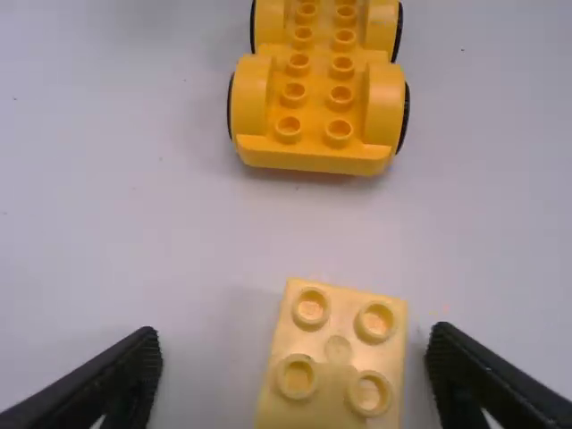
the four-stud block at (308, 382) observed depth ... 81 mm
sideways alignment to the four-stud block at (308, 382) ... Right by 3 mm
